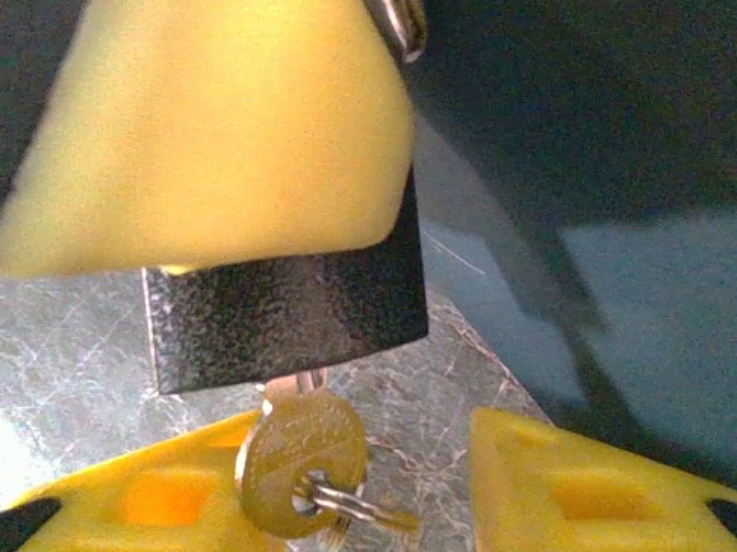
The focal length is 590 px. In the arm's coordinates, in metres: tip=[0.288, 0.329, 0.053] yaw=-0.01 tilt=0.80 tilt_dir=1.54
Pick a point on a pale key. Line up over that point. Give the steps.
Pale key: at (300, 449)
Where the gripper would land: (379, 434)
Error right in the image: about -0.010 m
Error up in the image: about -0.001 m
Image right, in the arm's axes = (cos(yaw), sin(yaw)) = (cos(-0.01), sin(-0.01)) = (1.000, -0.010)
Image up, in the arm's axes = (-sin(yaw), cos(yaw)) = (0.010, 1.000)
Move = error right * image right + error up * image up = -0.010 * (1.000, -0.010) + (-0.001) * (0.010, 1.000) = (-0.010, -0.001) m
New position = tip + move = (0.288, 0.329) + (-0.010, -0.001) = (0.278, 0.328) m
Distance to move = sqrt((-0.010)^2 + (-0.001)^2) = 0.010 m
Lined up already (within 0.02 m)? 0.010 < 0.02, so yes
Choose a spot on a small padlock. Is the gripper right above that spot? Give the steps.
Small padlock: at (288, 313)
Where the gripper would land: (379, 434)
Error right in the image: about -0.010 m
Error up in the image: about 0.013 m
Image right, in the arm's axes = (cos(yaw), sin(yaw)) = (cos(-0.01), sin(-0.01)) = (1.000, -0.010)
Image up, in the arm's axes = (-sin(yaw), cos(yaw)) = (0.010, 1.000)
Move = error right * image right + error up * image up = -0.010 * (1.000, -0.010) + 0.013 * (0.010, 1.000) = (-0.010, 0.013) m
New position = tip + move = (0.288, 0.329) + (-0.010, 0.013) = (0.278, 0.342) m
Distance to move = sqrt((-0.010)^2 + 0.013^2) = 0.016 m
Lined up (within 0.02 m)? 0.016 < 0.02, so yes
